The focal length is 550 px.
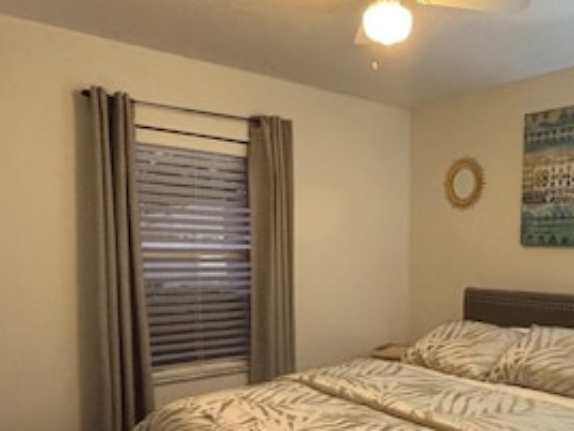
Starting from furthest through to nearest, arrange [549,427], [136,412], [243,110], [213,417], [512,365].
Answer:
[243,110], [136,412], [512,365], [213,417], [549,427]

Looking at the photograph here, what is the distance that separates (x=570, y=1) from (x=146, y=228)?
2.46m

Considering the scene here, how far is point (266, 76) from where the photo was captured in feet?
12.2

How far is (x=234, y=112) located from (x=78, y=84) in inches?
33.0

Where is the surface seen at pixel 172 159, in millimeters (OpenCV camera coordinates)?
(-606, -283, 3484)

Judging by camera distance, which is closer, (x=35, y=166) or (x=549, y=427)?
(x=549, y=427)

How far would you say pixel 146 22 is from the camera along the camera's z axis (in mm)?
3035

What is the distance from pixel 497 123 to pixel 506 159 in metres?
0.26

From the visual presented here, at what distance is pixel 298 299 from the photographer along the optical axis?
3.76 meters

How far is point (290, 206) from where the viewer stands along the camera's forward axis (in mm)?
3651

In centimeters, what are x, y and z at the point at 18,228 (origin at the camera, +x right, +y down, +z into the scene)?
(-126, 11, 307)

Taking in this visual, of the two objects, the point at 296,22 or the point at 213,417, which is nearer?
the point at 213,417

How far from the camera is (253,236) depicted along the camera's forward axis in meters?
3.60

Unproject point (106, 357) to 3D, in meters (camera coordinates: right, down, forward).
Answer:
(-0.90, 0.76, 3.03)

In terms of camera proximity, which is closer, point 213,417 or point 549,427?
point 549,427

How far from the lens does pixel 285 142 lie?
12.1 ft

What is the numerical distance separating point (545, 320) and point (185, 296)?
219 cm

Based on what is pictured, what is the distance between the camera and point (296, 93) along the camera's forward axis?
3.86 m

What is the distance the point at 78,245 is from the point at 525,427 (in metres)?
2.45

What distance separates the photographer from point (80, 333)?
10.4 feet

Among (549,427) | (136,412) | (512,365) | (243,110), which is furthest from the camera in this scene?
(243,110)

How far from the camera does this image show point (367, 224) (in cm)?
409

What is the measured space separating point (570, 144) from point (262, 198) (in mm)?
1912
